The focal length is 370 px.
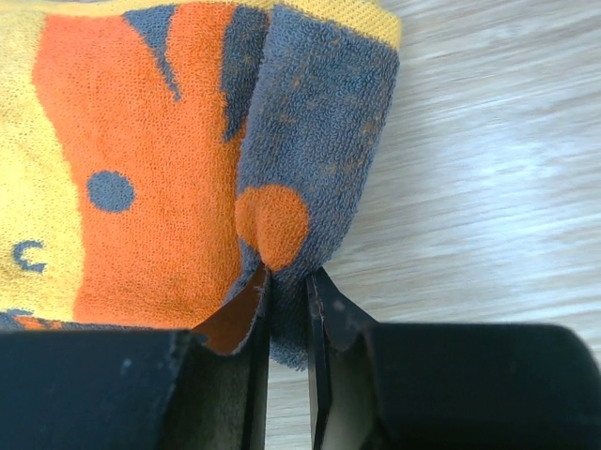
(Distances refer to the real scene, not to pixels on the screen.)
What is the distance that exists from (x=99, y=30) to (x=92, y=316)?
0.11 m

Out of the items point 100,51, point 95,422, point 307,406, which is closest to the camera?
point 95,422

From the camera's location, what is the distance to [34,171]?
5.80 inches

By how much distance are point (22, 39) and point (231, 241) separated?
0.362 ft

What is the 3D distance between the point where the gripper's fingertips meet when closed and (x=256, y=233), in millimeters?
27

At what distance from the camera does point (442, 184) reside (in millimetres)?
140

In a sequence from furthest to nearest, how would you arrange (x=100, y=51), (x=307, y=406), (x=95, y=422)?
(x=307, y=406) > (x=100, y=51) > (x=95, y=422)

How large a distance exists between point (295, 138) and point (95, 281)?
0.337 ft

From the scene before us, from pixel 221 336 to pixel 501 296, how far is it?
0.12 m

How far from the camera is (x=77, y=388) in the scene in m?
0.03

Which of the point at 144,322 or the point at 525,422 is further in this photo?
the point at 144,322

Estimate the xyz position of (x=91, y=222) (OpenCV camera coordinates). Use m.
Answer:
(-0.086, -0.002, 0.149)

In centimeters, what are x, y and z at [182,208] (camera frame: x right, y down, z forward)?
(-4.6, -0.7, 14.3)

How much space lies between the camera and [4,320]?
0.16 m

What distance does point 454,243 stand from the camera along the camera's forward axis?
144mm

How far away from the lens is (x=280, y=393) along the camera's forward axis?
165 mm

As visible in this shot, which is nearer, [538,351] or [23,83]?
[538,351]

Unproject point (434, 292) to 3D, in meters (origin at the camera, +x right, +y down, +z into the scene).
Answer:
(0.054, 0.027, 0.148)

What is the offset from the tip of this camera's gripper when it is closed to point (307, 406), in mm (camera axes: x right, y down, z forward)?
(6, 62, 15)

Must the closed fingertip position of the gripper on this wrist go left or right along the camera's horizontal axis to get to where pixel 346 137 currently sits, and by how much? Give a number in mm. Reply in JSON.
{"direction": "right", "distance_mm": 18}

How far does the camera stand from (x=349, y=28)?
119mm

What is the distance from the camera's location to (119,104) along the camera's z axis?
0.447 ft

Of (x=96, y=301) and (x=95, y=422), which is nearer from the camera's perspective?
(x=95, y=422)

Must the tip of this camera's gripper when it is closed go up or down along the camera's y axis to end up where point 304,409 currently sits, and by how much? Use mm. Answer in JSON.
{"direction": "down", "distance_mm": 64}

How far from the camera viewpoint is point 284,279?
0.13m

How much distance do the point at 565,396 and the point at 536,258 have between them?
129mm

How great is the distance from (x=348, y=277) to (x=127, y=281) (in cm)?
9.1
